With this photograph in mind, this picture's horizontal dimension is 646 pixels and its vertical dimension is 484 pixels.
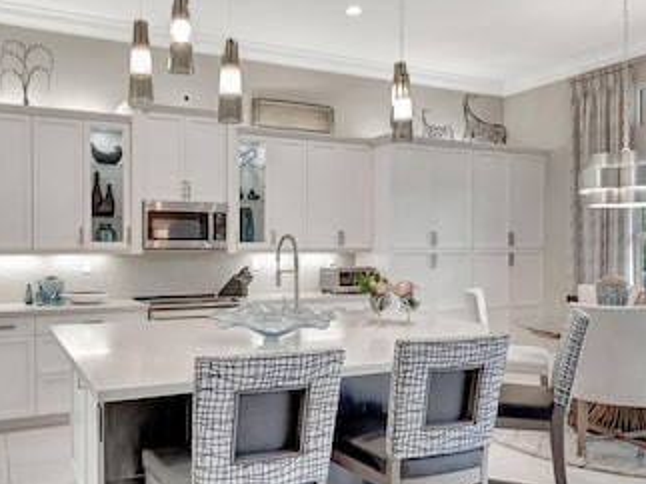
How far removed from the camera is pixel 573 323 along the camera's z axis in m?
2.84

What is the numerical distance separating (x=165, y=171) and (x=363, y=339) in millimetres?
2954

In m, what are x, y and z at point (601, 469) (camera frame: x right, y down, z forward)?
(1.65, 1.36, 3.84)

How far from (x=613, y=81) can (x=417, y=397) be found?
17.5 feet

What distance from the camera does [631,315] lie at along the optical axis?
149 inches

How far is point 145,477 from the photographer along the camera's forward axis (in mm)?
2279

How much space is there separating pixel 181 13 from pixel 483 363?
5.91 ft

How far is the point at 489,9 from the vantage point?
530 cm

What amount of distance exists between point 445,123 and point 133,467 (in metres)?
5.74

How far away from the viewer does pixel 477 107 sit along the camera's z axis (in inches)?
295

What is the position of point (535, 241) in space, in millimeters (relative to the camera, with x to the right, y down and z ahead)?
(2271, 1, 7040)

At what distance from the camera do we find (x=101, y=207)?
5.11m

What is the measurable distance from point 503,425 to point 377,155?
3.97m

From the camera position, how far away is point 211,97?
5.89 m

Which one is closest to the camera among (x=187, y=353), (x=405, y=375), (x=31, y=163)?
(x=405, y=375)

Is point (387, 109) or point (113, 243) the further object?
point (387, 109)

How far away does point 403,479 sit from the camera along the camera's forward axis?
6.94ft

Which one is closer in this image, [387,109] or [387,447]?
[387,447]

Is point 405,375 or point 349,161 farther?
point 349,161

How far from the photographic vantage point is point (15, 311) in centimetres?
455

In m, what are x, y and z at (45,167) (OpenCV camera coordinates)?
(-2.14, -0.57, 4.90)

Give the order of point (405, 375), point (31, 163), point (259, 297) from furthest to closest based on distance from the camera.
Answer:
point (259, 297), point (31, 163), point (405, 375)

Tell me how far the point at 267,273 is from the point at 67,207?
196 centimetres
